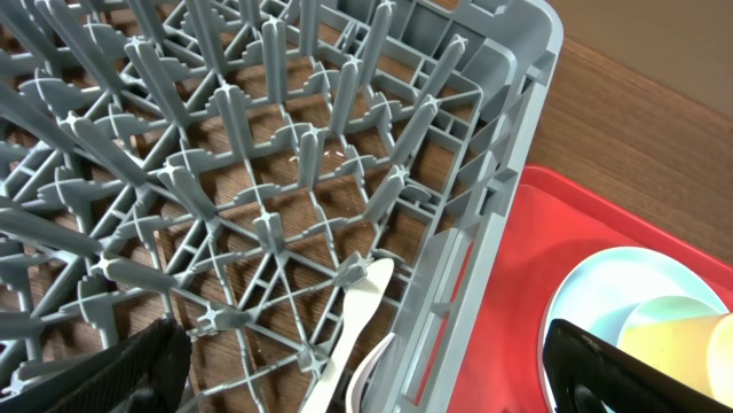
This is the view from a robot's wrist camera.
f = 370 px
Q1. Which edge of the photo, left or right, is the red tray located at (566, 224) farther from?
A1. Left

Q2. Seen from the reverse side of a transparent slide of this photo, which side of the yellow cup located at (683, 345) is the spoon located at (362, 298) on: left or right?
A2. Right

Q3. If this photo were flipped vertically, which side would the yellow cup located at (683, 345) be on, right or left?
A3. Right

